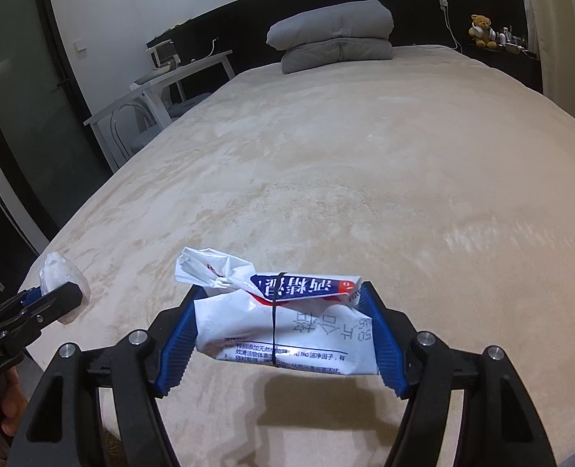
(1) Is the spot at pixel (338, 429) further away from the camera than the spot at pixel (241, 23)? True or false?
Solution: False
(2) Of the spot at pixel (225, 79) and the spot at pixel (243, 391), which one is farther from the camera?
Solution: spot at pixel (225, 79)
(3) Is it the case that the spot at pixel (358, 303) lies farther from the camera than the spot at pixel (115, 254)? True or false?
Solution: False
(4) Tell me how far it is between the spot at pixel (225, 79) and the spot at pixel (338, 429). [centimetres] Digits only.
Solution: 208.8
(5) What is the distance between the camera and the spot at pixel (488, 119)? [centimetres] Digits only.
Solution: 37.8
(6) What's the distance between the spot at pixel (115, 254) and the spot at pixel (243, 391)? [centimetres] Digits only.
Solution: 31.2
